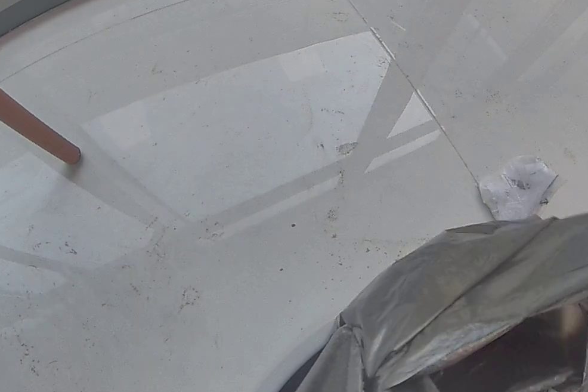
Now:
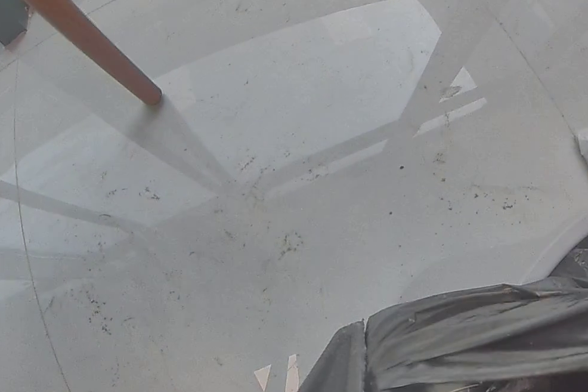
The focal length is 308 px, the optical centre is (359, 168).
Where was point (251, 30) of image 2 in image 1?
[163, 91]
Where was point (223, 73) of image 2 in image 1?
[136, 134]
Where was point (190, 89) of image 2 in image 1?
[106, 149]
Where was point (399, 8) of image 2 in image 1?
[304, 66]
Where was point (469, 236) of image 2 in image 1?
[360, 291]
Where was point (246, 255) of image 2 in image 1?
[150, 308]
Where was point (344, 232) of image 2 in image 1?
[237, 288]
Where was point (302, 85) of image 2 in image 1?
[205, 147]
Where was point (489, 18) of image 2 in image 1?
[397, 71]
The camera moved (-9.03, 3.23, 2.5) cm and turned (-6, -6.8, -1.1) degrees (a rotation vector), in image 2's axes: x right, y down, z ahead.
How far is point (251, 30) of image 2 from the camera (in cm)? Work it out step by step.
Same point in image 1: (163, 91)
Lens distortion: too large to triangulate
Depth: about 40.5 cm
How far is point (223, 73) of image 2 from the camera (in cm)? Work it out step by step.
Same point in image 1: (136, 134)
Lens distortion: too large to triangulate
Depth: about 38.2 cm
